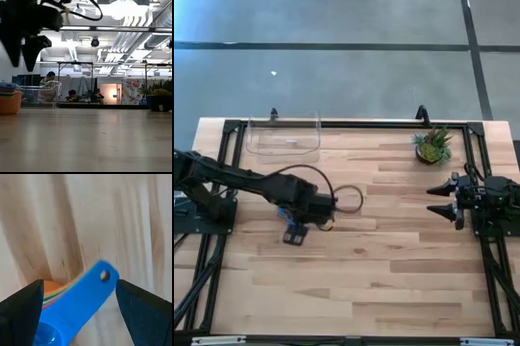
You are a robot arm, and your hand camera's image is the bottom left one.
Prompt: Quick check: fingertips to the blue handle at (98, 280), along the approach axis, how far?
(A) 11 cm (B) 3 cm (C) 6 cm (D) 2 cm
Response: B

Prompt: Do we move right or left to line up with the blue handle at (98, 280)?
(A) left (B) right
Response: B

